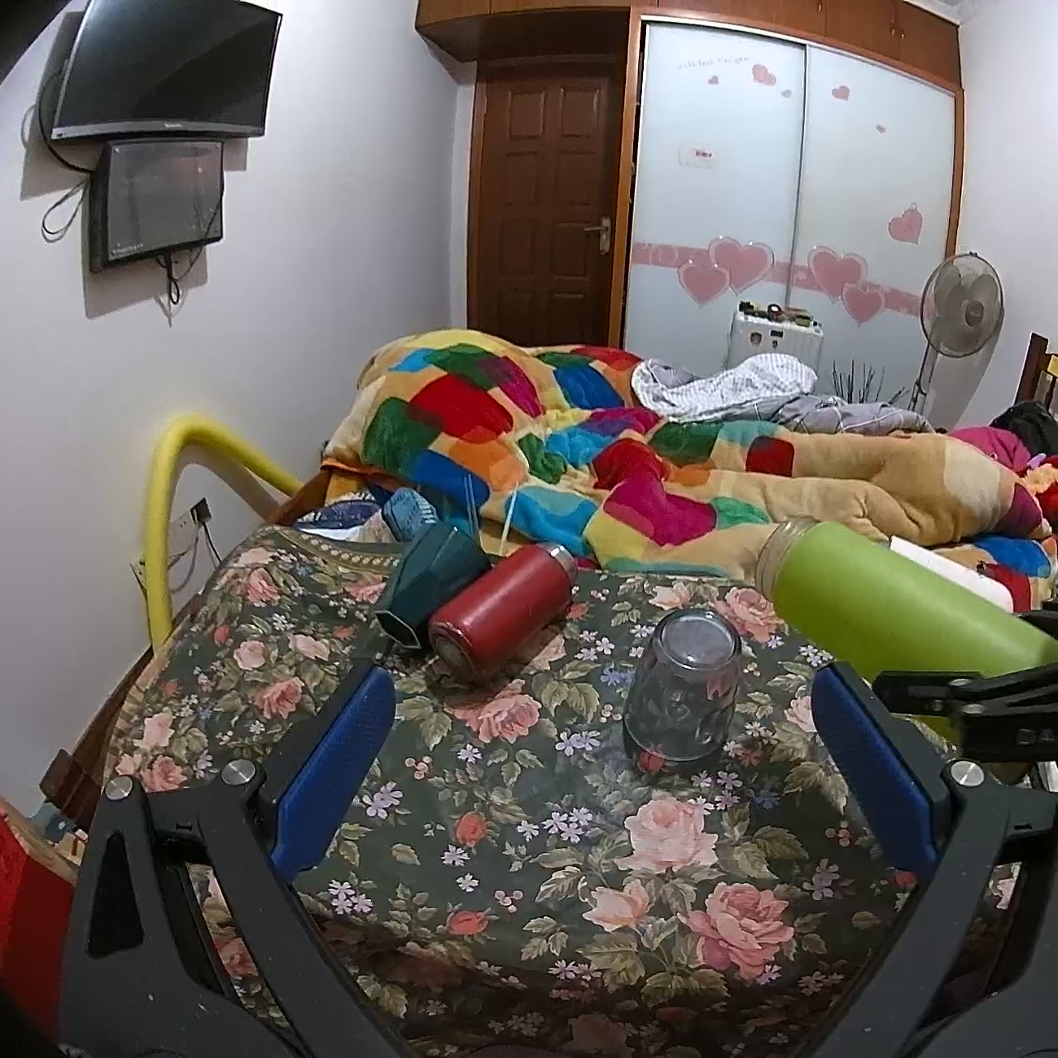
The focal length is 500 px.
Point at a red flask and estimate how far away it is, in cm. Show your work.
Position in the image: (504, 607)
Opposite edges: (480, 577), (530, 635)
Apparent size = √((530 - 480)² + (635 - 577)²) = 77 px
Real size ≈ 5.6 cm
Depth = focal length · real size / apparent size = 500 · 5.6 / 77 = 36.4 cm
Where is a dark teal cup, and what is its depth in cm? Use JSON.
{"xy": [432, 574], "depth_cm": 35.5}
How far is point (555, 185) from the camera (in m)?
2.25
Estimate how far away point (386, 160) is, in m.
1.57
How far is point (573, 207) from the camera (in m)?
2.31
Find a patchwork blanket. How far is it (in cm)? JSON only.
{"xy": [602, 472], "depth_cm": 79.9}
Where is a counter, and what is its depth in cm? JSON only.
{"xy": [520, 814], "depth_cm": 26.1}
